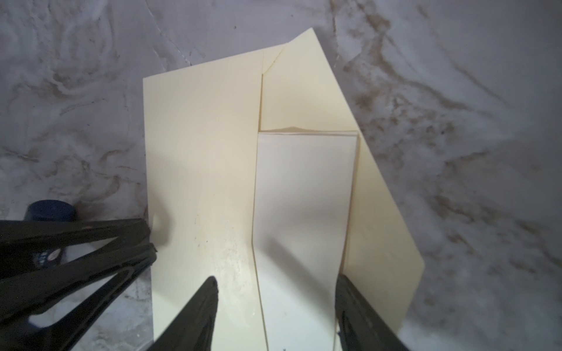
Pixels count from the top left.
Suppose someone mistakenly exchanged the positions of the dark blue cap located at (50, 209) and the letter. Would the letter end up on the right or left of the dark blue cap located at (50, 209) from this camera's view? left
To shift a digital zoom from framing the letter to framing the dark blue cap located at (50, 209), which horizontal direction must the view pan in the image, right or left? left
